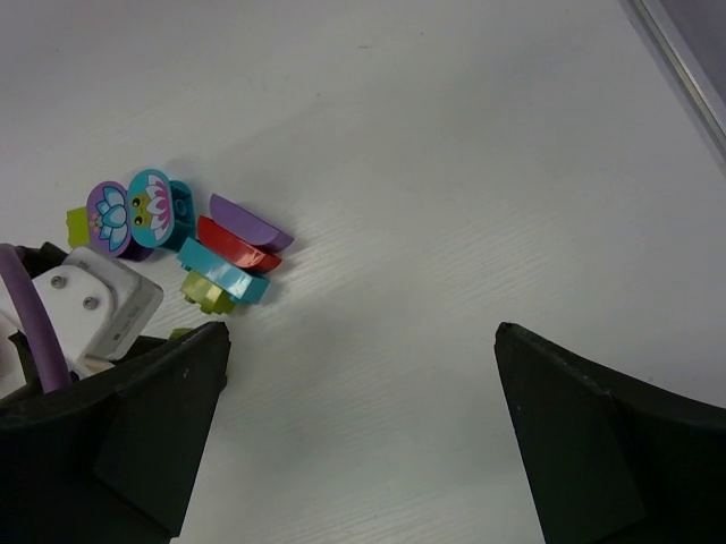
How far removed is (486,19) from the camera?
337 millimetres

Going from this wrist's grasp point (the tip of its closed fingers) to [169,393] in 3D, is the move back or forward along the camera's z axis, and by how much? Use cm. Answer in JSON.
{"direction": "back", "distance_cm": 4.1}

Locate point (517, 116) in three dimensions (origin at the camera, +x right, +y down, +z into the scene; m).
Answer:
(0.116, -0.112, 0.324)

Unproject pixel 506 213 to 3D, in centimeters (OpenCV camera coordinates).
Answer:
(10.5, -4.0, 31.9)

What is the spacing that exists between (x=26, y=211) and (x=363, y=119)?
12.59 inches

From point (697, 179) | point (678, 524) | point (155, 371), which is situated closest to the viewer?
point (678, 524)

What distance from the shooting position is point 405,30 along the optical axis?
0.349 m

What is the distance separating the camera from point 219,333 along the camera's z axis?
0.145 meters

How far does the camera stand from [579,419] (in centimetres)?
9.1

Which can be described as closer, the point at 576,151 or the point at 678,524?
the point at 678,524

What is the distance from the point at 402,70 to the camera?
1.135 feet

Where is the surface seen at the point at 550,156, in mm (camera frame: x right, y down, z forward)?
(137, -81, 317)

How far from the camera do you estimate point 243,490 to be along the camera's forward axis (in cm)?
33.7

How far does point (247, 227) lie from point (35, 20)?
32.7 cm

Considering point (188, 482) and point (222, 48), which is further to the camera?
point (222, 48)

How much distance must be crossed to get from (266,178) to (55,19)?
27.8 cm

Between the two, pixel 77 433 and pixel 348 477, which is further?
pixel 348 477

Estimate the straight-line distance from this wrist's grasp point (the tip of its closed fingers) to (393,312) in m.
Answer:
0.181

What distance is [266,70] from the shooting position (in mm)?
370

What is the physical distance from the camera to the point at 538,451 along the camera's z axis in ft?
0.369

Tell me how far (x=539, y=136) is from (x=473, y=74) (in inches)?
2.71

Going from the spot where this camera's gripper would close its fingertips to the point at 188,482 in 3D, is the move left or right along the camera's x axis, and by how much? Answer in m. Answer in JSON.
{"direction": "left", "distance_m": 0.046}

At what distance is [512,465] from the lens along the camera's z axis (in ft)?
0.987

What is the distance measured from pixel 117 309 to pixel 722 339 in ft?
1.152

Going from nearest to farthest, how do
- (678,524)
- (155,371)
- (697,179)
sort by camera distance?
(678,524)
(155,371)
(697,179)

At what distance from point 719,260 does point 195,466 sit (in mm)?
332

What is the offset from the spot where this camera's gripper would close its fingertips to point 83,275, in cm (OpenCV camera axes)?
(-12.1, -1.8, 4.5)
